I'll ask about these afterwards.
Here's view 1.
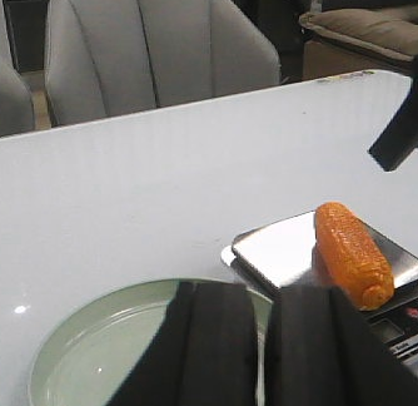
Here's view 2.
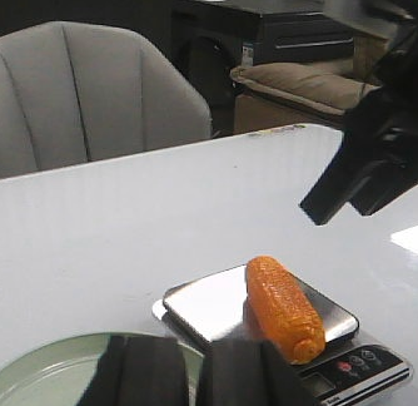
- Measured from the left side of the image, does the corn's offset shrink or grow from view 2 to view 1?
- Grow.
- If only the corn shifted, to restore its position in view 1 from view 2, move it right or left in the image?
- Right.
